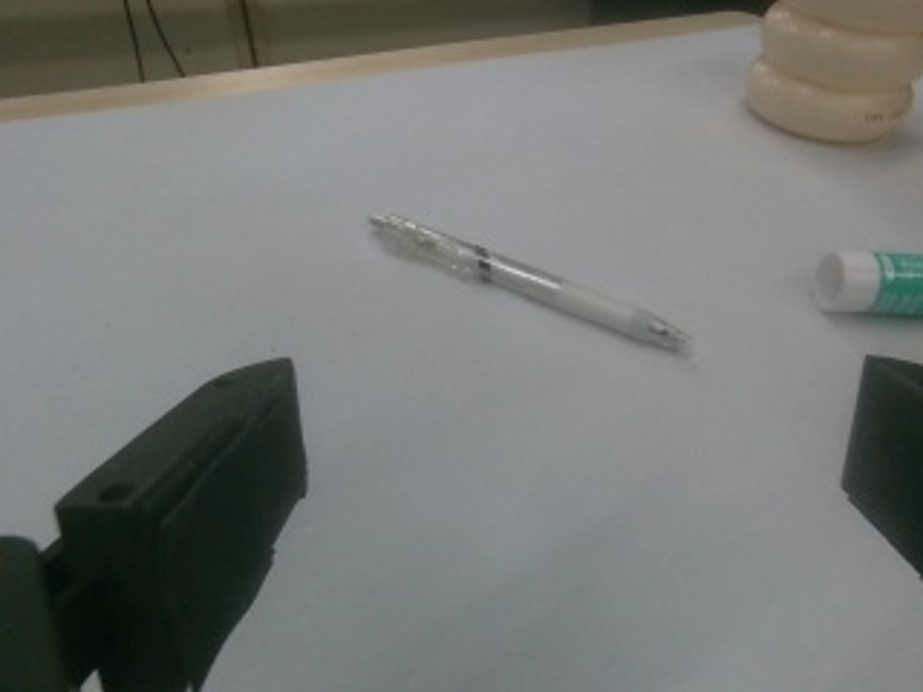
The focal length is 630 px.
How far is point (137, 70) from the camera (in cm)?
122.6
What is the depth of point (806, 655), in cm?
15.7
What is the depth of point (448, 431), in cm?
20.2
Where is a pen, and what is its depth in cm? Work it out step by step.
Pixel: (529, 284)
Edge pixels: (370, 225), (688, 340)
Size in the image = sqrt((688 - 370)**2 + (340 - 225)**2) = 338 px
Real size ~ 14.8 cm
Depth = focal length * real size / size in the image = 630 * 14.8 / 338 = 27.6 cm
